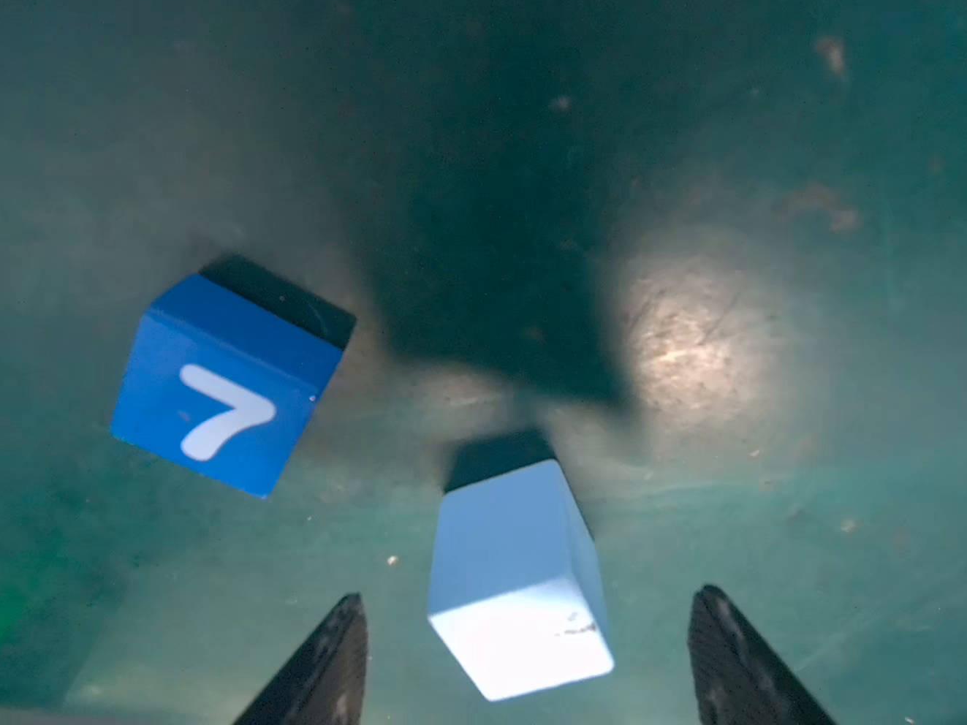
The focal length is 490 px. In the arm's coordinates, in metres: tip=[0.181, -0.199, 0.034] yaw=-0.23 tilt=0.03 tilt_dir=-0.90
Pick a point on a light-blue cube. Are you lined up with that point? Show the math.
Light-blue cube: pixel (509, 562)
Where the gripper would land: (522, 617)
Offset right in the picture ≈ -0.002 m
Offset up in the picture ≈ 0.008 m
Picture right, in the arm's axes = (cos(yaw), sin(yaw)) = (cos(-0.23), sin(-0.23)) = (0.974, -0.228)
Picture up, in the arm's axes = (-sin(yaw), cos(yaw)) = (0.228, 0.974)
Move = offset right * picture right + offset up * picture up = -0.002 * (0.974, -0.228) + 0.008 * (0.228, 0.974) = (0.000, 0.008) m
Target = tip + move = (0.181, -0.199) + (0.000, 0.008) = (0.181, -0.191) m
Distance to move = sqrt(0.000^2 + 0.008^2) = 0.008 m
Lined up (within 0.02 m)? 0.008 < 0.02, so yes
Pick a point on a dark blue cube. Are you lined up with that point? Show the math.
Dark blue cube: pixel (227, 383)
Where the gripper would land: (522, 617)
Offset right in the picture ≈ -0.050 m
Offset up in the picture ≈ 0.042 m
Picture right, in the arm's axes = (cos(yaw), sin(yaw)) = (cos(-0.23), sin(-0.23)) = (0.974, -0.228)
Picture up, in the arm's axes = (-sin(yaw), cos(yaw)) = (0.228, 0.974)
Move = offset right * picture right + offset up * picture up = -0.050 * (0.974, -0.228) + 0.042 * (0.228, 0.974) = (-0.039, 0.052) m
Target = tip + move = (0.181, -0.199) + (-0.039, 0.052) = (0.142, -0.147) m
Distance to move = sqrt((-0.039)^2 + 0.052^2) = 0.065 m
Lined up (within 0.02 m)? 0.065 >= 0.02, so no
